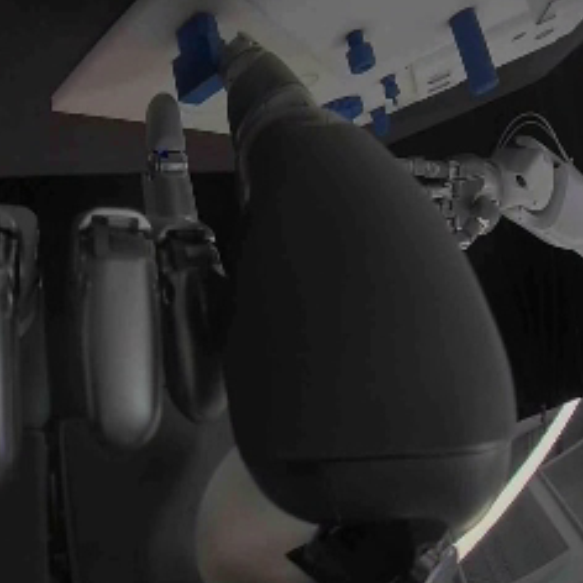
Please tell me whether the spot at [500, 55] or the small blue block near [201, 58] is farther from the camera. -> the spot at [500, 55]
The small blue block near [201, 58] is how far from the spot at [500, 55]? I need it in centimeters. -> 33.3 cm
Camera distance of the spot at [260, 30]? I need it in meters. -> 0.135 m
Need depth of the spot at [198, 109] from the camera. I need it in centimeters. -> 19.7 cm
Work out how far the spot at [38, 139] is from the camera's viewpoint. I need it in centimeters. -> 16.2 cm
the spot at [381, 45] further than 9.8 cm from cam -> yes
